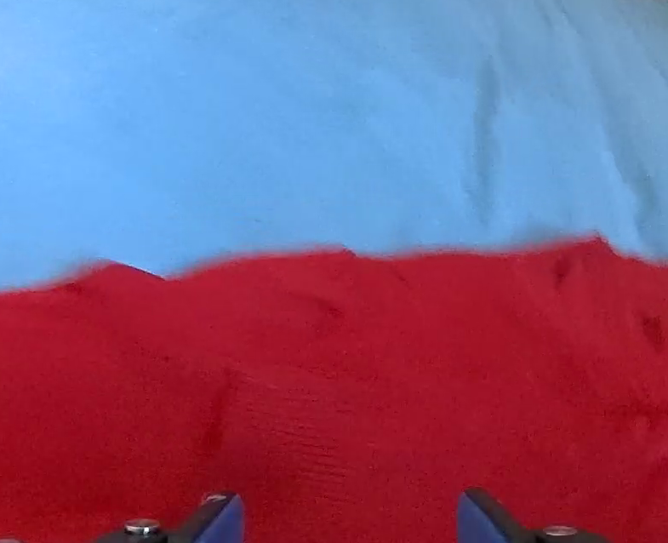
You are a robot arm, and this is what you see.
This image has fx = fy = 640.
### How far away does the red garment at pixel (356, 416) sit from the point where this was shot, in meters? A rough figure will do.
Around 0.23 m.

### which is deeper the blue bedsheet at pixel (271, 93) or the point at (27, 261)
The blue bedsheet at pixel (271, 93).

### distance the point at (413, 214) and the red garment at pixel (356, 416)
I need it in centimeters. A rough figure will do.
Around 14 cm.

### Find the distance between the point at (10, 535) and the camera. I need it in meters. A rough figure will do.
Around 0.18 m.

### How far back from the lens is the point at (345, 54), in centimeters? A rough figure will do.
Around 48 cm.

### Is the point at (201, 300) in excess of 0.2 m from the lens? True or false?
True.

